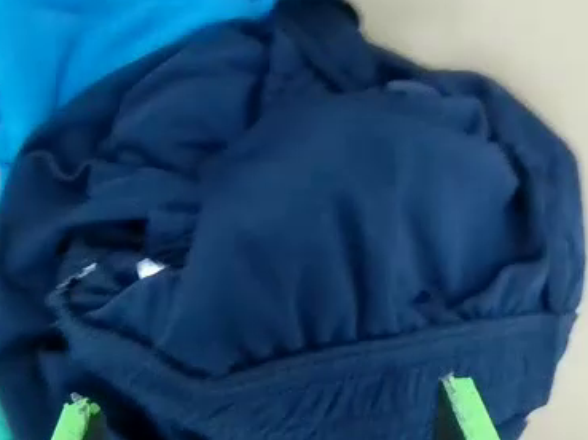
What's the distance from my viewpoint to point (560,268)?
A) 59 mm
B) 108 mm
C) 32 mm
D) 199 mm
D
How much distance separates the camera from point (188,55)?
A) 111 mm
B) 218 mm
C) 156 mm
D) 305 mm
B
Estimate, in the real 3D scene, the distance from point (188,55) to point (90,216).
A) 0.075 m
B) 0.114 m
A
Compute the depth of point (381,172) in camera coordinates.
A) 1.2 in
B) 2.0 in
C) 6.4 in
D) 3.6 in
C
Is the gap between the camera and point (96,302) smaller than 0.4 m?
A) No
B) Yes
B
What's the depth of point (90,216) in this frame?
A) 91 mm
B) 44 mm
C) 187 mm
C
